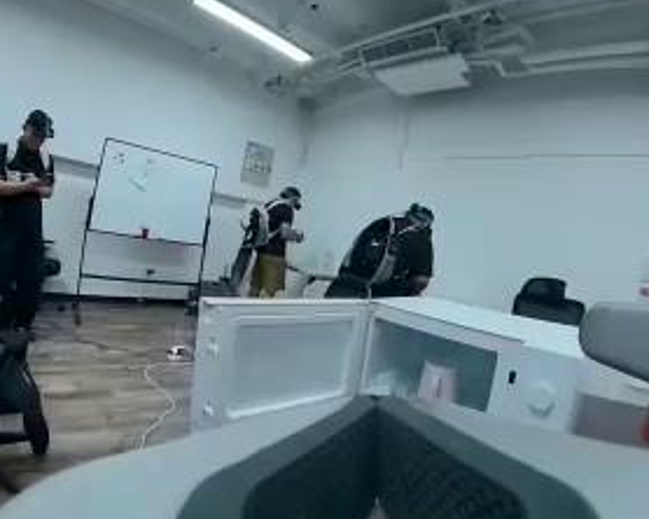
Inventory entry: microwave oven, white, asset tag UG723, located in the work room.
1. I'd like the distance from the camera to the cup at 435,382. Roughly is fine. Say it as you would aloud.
sixty-nine centimetres
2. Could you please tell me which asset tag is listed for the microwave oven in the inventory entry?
The asset tag listed for the microwave oven is UG723.
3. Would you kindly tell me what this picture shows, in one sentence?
The picture shows a white-walled room where a microwave stands with its door open in the foreground, while people wearing backpacks and caps are busy near a whiteboard behind it.
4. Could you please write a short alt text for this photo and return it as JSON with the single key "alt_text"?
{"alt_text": "An open white microwave with a pale mug inside, in a room with people and a whiteboard in the background"}
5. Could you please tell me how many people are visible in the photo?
Three people
